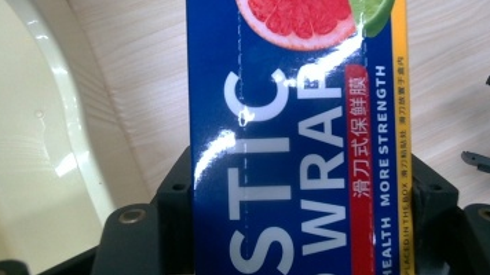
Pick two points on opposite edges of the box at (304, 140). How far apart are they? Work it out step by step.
Actual size ≈ 5.2 cm
Edge pixels: (190, 144), (409, 138)
Size in pixels = √((409 - 190)² + (144 - 138)²) = 219 px
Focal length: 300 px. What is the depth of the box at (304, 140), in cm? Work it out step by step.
Distance = focal length · actual size / size in pixels = 300 · 5.2 / 219 = 7.1 cm
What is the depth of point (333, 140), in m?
0.069
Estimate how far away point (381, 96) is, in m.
0.070
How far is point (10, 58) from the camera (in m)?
0.296
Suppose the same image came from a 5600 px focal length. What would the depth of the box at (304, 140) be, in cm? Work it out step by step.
Distance = focal length · actual size / size in pixels = 5600 · 5.2 / 219 = 133.0 cm
